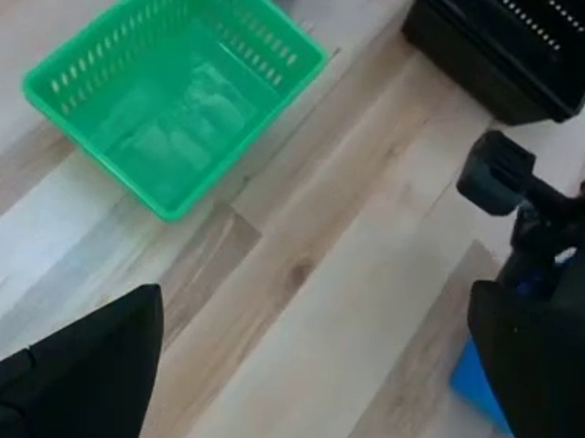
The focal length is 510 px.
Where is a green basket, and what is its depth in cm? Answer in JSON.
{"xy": [172, 81], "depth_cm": 36.4}
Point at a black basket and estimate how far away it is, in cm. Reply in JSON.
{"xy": [511, 29], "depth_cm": 46.1}
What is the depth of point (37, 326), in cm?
30.8
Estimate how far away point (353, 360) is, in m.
0.361
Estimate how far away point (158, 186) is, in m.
0.344
